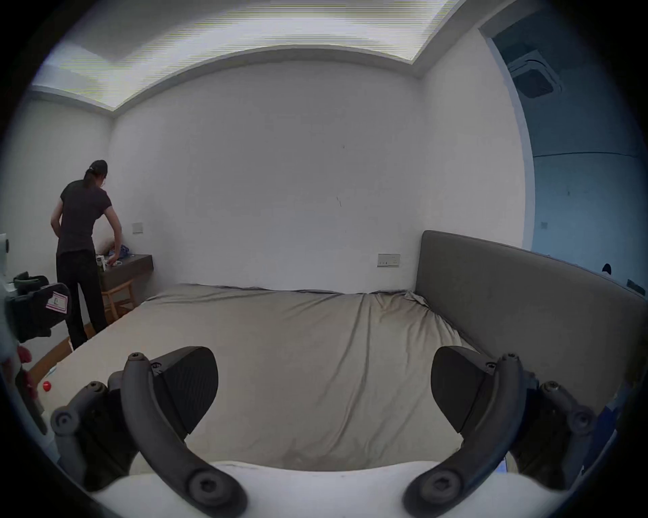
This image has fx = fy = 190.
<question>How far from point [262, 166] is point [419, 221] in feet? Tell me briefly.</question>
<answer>4.0ft or so.</answer>
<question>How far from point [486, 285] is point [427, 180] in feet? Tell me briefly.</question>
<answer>3.0ft or so.</answer>
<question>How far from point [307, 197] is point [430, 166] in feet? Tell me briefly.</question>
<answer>3.2ft or so.</answer>
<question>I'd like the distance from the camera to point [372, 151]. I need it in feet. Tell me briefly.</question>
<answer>Roughly 3.9ft.</answer>
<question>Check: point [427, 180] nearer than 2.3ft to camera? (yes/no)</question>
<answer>no</answer>
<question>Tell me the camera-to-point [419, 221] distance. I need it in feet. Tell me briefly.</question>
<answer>About 4.3ft.</answer>
